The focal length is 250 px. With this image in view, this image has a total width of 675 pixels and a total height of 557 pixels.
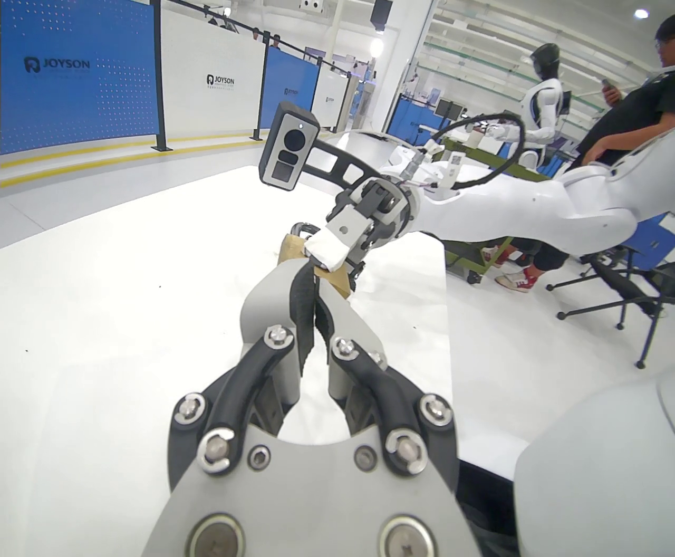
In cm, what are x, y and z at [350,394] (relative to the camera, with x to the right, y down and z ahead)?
(1.0, 3.8, 8.4)

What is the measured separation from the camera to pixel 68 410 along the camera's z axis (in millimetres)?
193

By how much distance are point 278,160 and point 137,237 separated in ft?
0.94

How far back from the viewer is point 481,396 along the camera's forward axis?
3.597 feet

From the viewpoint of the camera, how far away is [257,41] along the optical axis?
2464 millimetres

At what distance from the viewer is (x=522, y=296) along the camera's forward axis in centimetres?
196.1

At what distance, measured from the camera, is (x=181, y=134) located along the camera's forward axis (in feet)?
7.64

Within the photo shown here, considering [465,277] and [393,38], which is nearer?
[465,277]

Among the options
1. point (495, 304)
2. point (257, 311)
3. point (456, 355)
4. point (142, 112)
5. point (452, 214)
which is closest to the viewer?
point (257, 311)

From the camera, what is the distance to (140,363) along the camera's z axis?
0.789ft

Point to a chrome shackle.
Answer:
[296, 229]

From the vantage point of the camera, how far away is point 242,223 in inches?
18.89

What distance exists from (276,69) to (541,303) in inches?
143.67

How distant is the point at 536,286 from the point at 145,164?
11.259ft

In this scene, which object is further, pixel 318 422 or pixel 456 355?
pixel 456 355

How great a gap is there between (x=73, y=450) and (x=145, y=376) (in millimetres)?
74

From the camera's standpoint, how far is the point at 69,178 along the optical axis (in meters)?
1.48

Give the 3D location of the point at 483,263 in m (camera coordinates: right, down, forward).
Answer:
(1.236, -0.138, 1.859)
